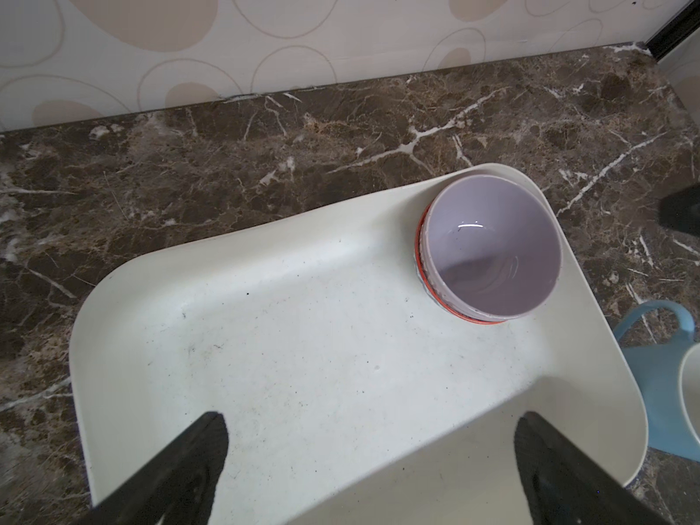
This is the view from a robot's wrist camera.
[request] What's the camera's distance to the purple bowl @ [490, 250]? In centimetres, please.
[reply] Roughly 28.2 centimetres
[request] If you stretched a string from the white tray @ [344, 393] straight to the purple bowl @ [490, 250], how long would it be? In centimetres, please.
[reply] Roughly 18.3 centimetres
